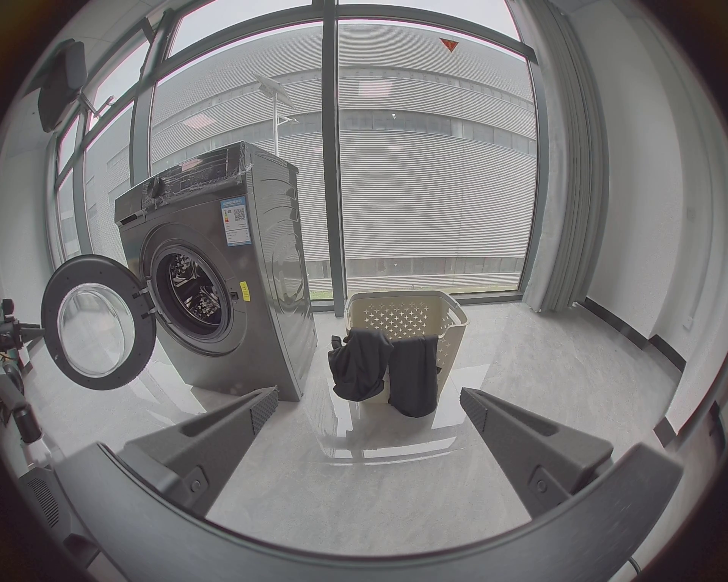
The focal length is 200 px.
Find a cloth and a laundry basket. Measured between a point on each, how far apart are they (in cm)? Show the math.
Cloth: at (357, 364), depth ≈ 50.5 cm
Laundry basket: at (403, 314), depth ≈ 77.5 cm
Offset across the image ≈ 20.0 cm
Depth offset = 77.5 - 50.5 = 27.0 cm
Total distance = √(offset across the image² + depth offset²) = √(20.0² + 27.0²) = 33.6 cm
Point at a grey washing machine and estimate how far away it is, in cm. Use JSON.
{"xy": [211, 231], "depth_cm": 39.2}
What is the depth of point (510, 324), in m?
1.075
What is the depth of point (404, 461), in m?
0.466
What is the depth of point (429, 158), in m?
1.008
